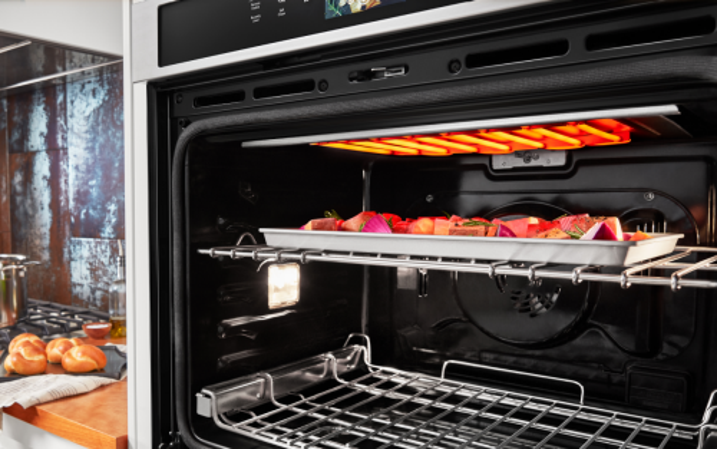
Give me the longest visible dimension of the baking tray rim at column 478, row 240. Use meters. No need to be exact.

0.50 metres

Which sits in front relative to the camera, the circular fan cover at column 526, row 307 or the baking tray rim at column 478, row 240?

The baking tray rim

